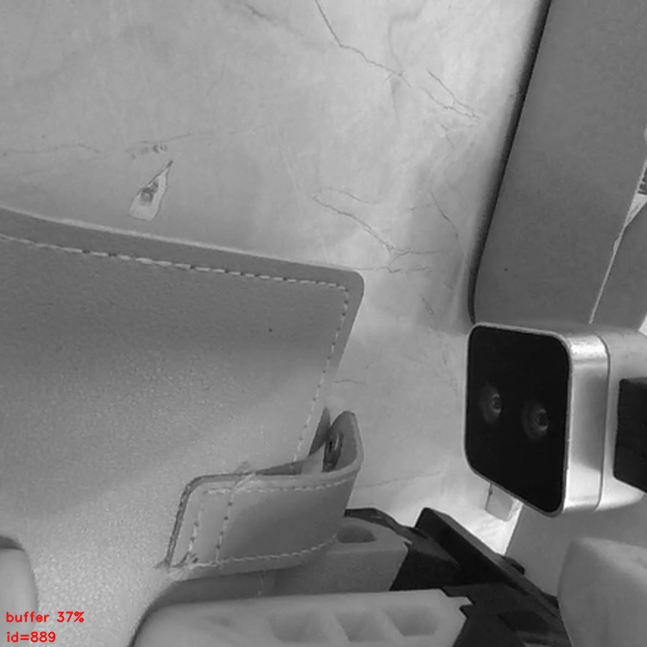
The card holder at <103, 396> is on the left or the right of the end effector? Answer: left
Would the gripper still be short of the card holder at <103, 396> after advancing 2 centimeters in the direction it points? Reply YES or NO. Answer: NO
